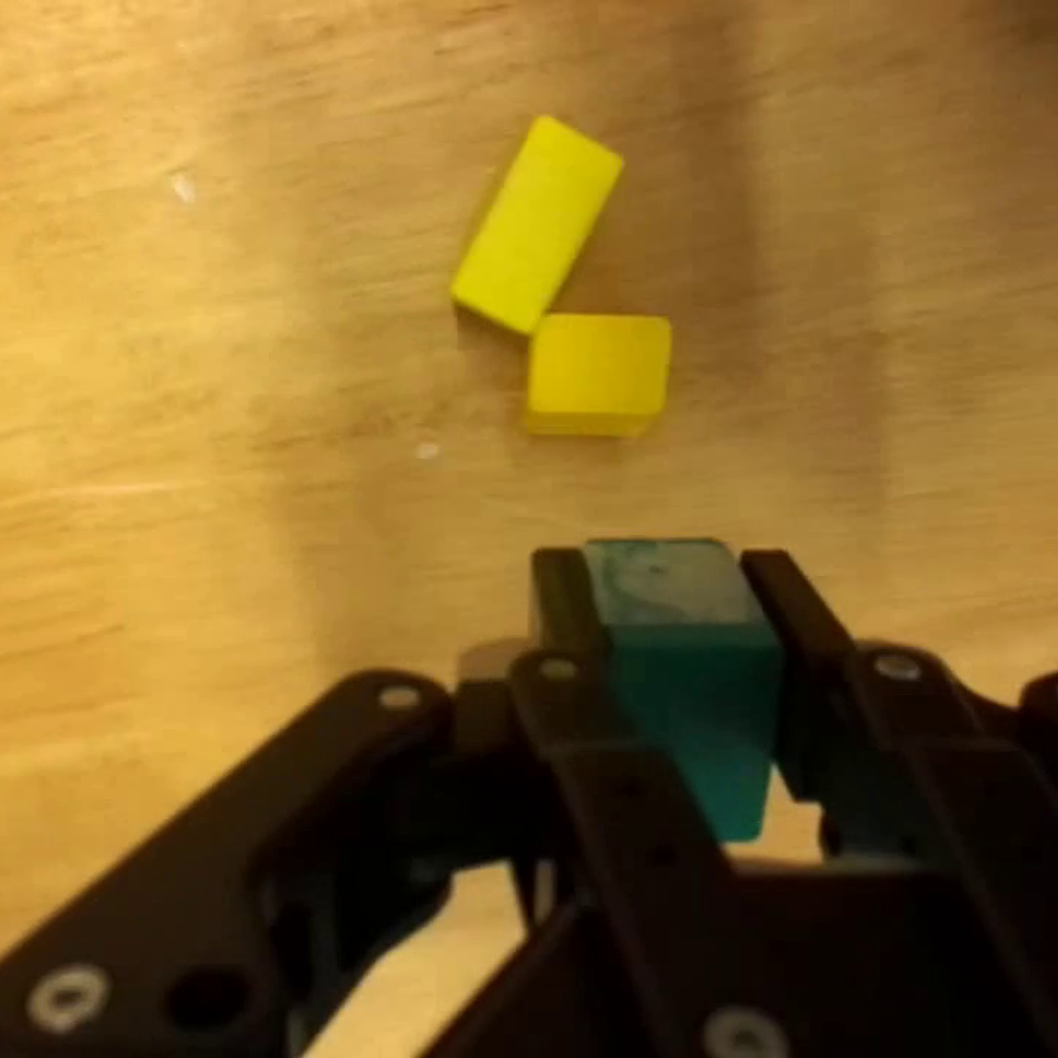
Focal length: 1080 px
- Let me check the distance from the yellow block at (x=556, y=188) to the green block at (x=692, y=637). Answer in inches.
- 3.8 inches.
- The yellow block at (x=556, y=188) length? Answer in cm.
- 3.7 centimetres.
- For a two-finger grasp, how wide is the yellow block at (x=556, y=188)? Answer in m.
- 0.018 metres.
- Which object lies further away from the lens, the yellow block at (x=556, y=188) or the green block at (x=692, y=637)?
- The yellow block.
